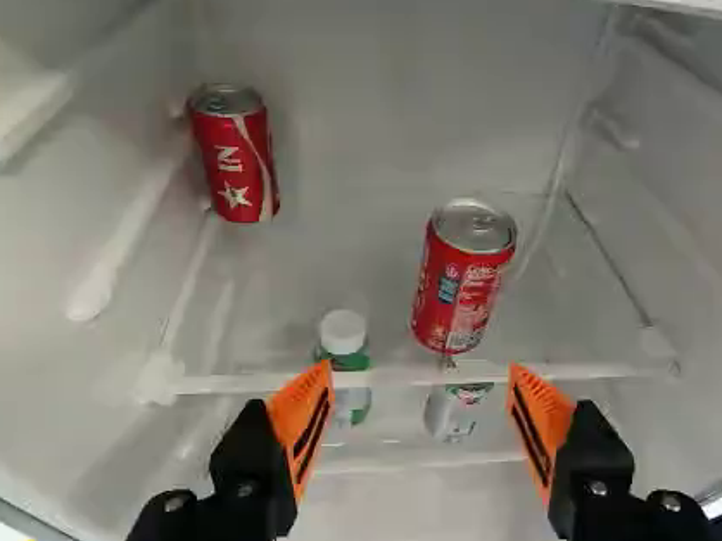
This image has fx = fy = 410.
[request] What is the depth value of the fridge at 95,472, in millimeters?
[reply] Maybe 235 millimeters.
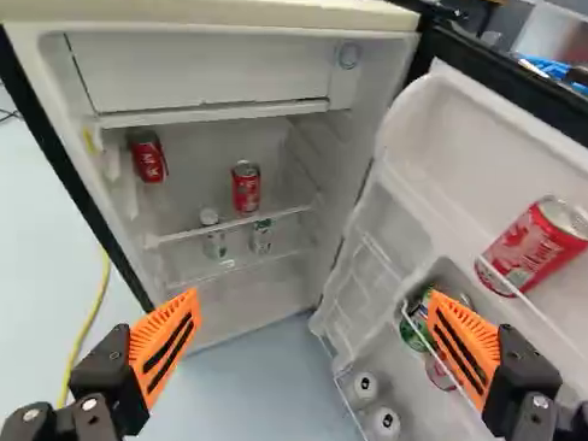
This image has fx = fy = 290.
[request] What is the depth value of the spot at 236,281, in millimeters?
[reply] Maybe 903 millimeters.
